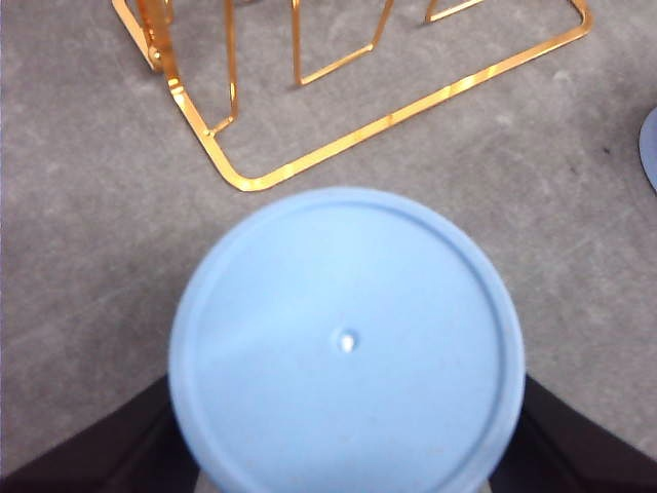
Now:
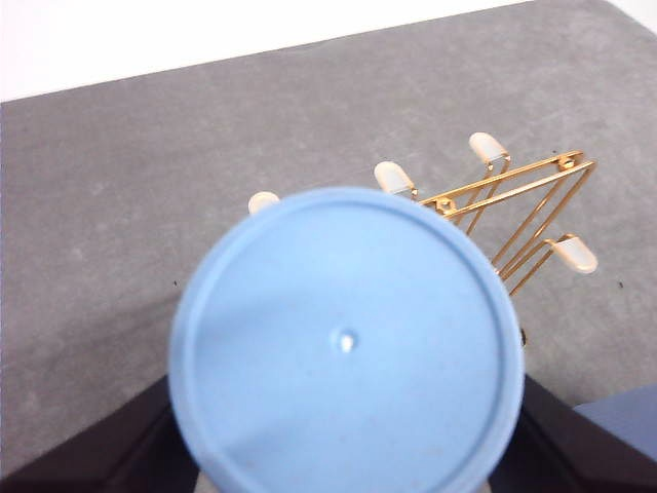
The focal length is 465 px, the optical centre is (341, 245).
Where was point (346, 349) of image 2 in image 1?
moved
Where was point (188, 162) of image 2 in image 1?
out of view
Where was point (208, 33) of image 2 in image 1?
out of view
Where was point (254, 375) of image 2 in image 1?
moved
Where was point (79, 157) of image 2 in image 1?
out of view
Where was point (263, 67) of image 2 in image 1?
out of view
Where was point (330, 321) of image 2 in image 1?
moved
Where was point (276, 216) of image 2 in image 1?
moved
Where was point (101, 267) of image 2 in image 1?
out of view
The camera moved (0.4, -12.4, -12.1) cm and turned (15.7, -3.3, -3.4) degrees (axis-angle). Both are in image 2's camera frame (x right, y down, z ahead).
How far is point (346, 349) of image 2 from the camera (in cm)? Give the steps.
Same point in image 1: it moved, so can't triangulate
Depth ≈ 7.8 cm
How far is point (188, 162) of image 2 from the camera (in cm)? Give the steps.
Same point in image 1: out of view, so can't triangulate
Depth ≈ 47.9 cm
